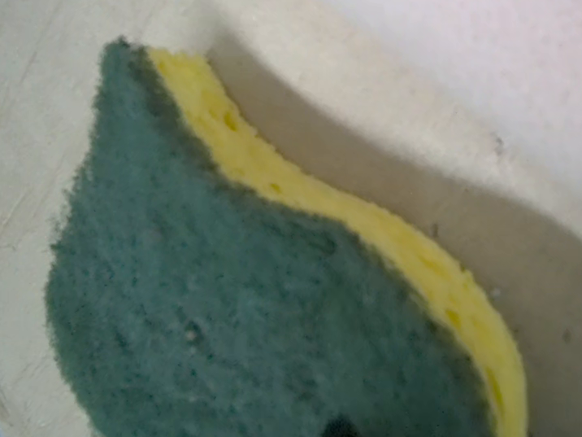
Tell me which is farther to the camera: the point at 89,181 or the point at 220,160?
the point at 89,181

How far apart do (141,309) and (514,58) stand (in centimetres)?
8.9

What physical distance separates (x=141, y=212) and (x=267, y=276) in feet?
0.109

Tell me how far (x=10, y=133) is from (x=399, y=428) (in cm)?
16.3

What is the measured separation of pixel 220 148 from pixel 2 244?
0.127 meters

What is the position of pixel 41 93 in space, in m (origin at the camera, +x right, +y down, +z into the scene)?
(-0.071, -0.036, 0.184)

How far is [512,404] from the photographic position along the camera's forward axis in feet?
0.262

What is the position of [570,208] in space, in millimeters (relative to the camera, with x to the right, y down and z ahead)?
(47, -1, 84)

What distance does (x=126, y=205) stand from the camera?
0.122 m

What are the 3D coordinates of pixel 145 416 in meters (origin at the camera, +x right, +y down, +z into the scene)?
(-0.027, 0.036, 0.127)

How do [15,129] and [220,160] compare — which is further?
[15,129]

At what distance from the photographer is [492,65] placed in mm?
65

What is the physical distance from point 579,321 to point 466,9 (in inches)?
2.08

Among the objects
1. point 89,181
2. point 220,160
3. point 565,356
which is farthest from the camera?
point 89,181

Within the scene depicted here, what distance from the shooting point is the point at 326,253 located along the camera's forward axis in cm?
9.0

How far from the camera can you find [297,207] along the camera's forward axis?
0.096 metres

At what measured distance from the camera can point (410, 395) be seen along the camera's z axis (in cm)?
8.3

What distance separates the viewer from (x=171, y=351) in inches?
4.67

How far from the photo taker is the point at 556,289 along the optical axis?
0.088 metres

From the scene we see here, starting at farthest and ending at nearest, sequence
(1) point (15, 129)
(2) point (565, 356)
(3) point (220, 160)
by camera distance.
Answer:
(1) point (15, 129) → (3) point (220, 160) → (2) point (565, 356)

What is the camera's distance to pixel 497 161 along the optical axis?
0.299 feet

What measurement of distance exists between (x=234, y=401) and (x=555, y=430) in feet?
0.188
